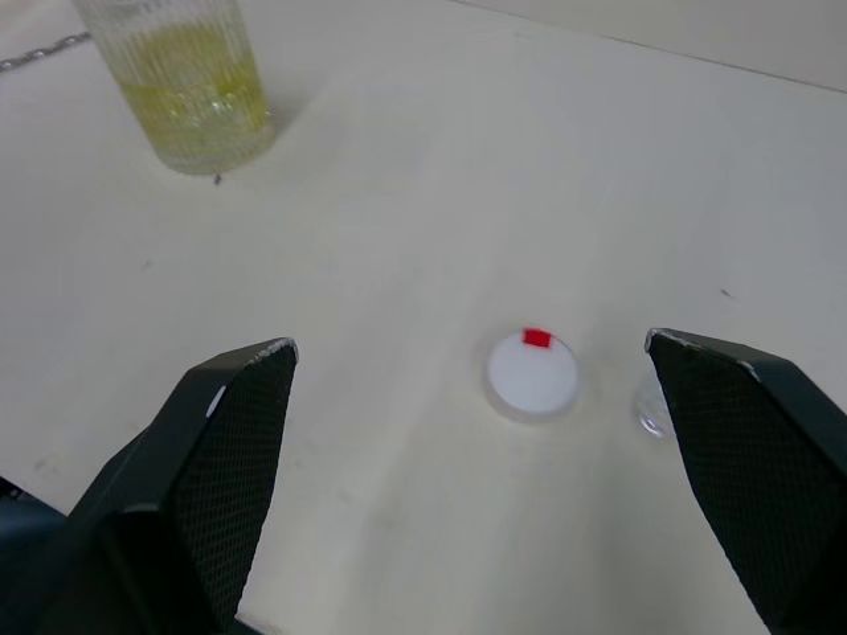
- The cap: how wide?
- 36 millimetres.
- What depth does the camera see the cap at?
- 207 millimetres.
